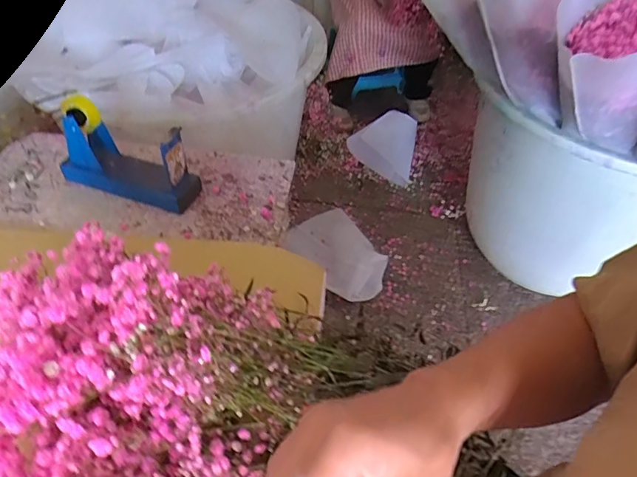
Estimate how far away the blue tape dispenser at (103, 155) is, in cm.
67.9
